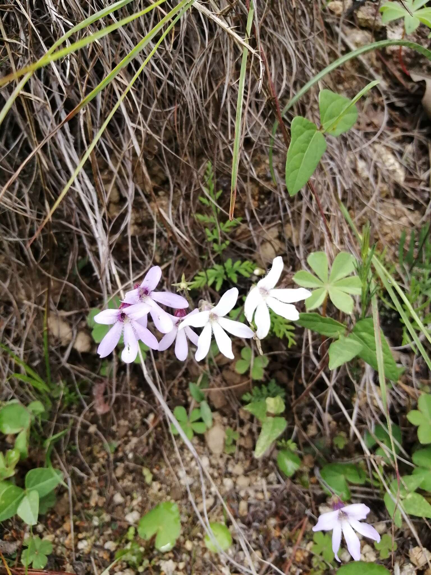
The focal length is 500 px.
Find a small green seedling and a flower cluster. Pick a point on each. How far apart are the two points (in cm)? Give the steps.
Small green seedling: at (161, 525), depth: about 22.8 cm
Flower cluster: at (196, 318), depth: about 17.7 cm
Gap across the image: about 9.9 cm
Depth gap = 22.8 - 17.7 = 5.1 cm
Distance = sqrt(gap across the image^2 + depth gap^2) = sqrt(9.9^2 + 5.1^2) = 11.1 cm
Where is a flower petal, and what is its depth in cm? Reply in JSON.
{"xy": [290, 294], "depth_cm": 18.6}
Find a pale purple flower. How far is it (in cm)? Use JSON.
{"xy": [272, 299], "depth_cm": 18.9}
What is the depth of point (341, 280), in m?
0.21
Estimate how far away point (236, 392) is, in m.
0.25
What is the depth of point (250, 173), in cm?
24.6
